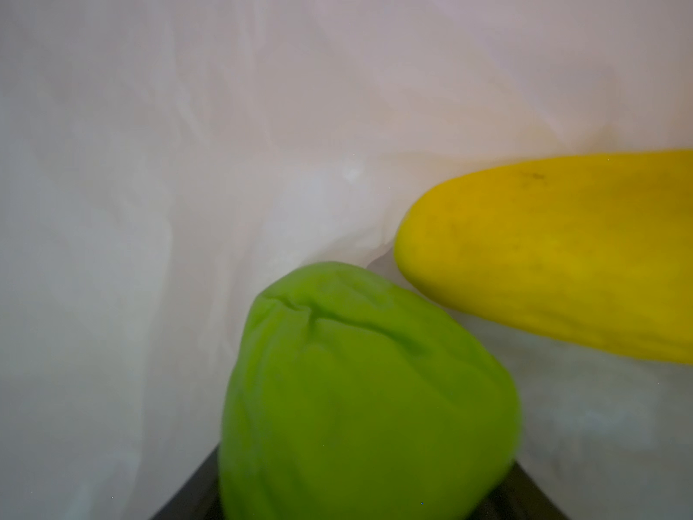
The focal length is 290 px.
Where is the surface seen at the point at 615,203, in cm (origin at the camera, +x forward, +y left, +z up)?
(6.9, -6.7, 1.3)

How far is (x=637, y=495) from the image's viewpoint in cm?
7.9

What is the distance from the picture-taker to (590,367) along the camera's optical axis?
0.092 metres

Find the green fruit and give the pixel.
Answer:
(363, 395)

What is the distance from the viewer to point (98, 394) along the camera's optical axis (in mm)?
170

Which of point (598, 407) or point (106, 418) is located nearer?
point (598, 407)

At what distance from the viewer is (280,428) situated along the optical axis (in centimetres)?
6.4

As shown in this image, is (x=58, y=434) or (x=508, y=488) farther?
(x=58, y=434)

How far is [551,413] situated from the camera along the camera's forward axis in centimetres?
9.2

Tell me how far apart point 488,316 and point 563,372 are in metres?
0.032

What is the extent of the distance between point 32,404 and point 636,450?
0.967 feet

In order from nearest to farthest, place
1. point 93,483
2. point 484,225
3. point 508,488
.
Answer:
point 508,488 → point 484,225 → point 93,483

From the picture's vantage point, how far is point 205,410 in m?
0.141

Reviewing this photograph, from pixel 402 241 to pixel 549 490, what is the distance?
0.271 feet

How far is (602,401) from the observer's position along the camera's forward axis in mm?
88

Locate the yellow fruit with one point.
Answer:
[592,257]

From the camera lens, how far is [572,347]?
0.096 meters

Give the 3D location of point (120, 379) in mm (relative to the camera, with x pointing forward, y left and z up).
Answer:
(169, 125, -62)
